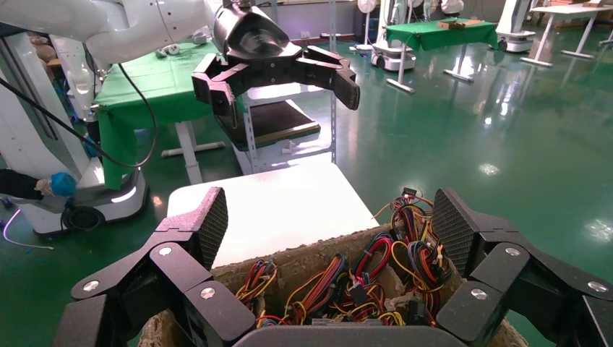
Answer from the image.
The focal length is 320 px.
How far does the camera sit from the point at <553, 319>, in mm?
90 millimeters
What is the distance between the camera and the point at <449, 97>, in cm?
339.8 centimeters
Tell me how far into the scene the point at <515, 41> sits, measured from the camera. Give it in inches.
191.1 inches
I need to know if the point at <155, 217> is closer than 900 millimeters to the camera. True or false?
False
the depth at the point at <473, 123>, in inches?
111.7 inches
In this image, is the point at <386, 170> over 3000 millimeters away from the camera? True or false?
False
